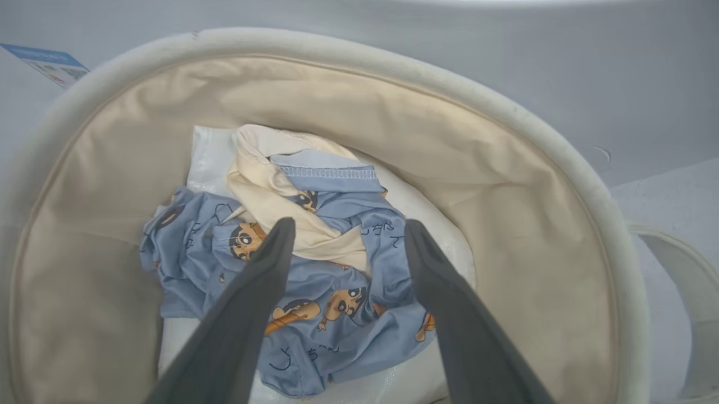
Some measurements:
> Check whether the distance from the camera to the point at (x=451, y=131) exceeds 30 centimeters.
nope
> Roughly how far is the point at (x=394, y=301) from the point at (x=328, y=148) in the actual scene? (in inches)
4.7 inches
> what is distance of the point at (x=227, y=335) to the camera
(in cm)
6.7 centimeters
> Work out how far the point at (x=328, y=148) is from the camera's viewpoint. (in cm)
20.1 centimeters
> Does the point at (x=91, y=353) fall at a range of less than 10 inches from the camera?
yep
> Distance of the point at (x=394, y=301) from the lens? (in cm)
19.6 centimeters
